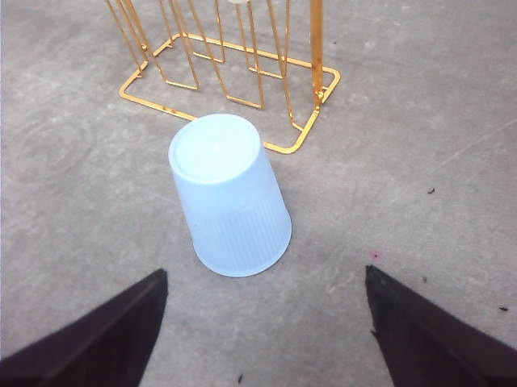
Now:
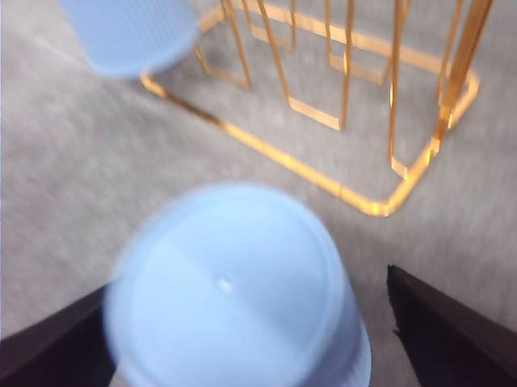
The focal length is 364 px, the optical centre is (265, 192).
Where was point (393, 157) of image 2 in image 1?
[294, 121]
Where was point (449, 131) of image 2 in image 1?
[324, 102]
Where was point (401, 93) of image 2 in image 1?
[294, 83]
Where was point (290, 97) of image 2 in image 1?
[227, 92]
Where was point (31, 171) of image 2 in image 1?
[49, 162]
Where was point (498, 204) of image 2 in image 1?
[352, 138]
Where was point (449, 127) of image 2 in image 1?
[323, 100]
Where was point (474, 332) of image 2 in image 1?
on the gripper
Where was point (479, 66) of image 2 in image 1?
[340, 64]
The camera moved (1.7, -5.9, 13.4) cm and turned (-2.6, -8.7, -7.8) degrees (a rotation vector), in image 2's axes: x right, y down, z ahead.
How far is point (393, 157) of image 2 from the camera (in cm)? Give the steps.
Match in image 1: (294, 121)
Lens distortion: small
Corrected for the turn = (294, 121) rotated by (2.6, 8.7, 7.8) degrees = (362, 110)
Disparity in y = 110 - 157 = -47 px
Pixels from centre = 110 - 192 = -82 px
Depth = (focal length × move down - pixels from centre × move ahead) / disparity = (364 × (-5.9) - (-82) × 13.4) / (-47) = (-2147.6 - (-1098.8)) / (-47) = -1048.8 / (-47) = 22.3 cm
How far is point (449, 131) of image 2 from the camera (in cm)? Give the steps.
Match in image 1: (324, 102)
Lens distortion: small
Corrected for the turn = (324, 102) rotated by (2.6, 8.7, 7.8) degrees = (397, 94)
Disparity in x = 397 - 449 = -52 px
Pixels from centre = 397 - 265 = 132 px
Depth = (focal length × move right - pixels from centre × move ahead) / disparity = (364 × 1.7 - 132 × 13.4) / (-52) = (618.8 - 1768.8) / (-52) = -1150 / (-52) = 22.1 cm
